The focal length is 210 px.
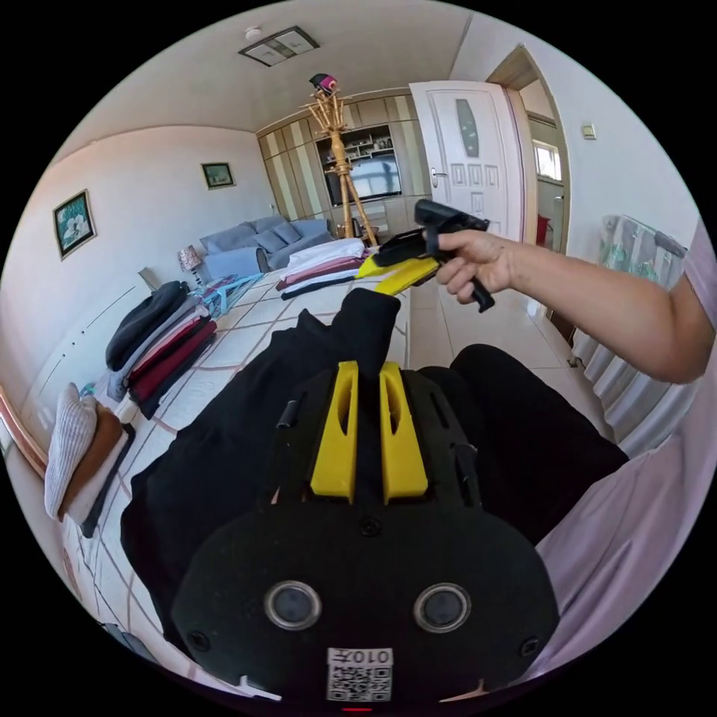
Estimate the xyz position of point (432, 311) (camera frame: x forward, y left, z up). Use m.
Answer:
(1.485, -0.541, 0.411)

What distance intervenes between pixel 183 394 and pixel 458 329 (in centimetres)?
143.0

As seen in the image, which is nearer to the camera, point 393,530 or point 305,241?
point 393,530

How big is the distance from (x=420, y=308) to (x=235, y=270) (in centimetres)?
180.4

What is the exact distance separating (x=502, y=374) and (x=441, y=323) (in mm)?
1151

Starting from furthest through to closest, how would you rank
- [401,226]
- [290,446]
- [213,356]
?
1. [401,226]
2. [213,356]
3. [290,446]

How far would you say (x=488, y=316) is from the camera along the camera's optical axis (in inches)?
52.85

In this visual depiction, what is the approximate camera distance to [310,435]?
0.078 meters

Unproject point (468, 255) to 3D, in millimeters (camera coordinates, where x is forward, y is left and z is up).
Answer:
(225, -138, 143)

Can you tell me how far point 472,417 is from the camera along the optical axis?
260mm

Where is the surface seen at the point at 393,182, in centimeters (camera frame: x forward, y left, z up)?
(243.6, -50.9, 280.7)

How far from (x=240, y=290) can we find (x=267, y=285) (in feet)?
0.621

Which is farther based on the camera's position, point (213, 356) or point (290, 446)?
point (213, 356)

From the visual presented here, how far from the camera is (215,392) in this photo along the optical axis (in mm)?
373

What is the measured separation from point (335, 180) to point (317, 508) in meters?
3.968

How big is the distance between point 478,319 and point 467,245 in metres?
1.335

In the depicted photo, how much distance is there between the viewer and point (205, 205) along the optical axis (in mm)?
1658

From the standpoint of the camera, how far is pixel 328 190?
2.701 metres

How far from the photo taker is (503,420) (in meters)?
0.244

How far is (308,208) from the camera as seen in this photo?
116.83 inches

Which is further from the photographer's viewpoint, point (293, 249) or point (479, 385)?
point (293, 249)

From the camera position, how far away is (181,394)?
0.399 meters

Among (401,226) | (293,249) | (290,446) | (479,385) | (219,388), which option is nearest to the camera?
(290,446)
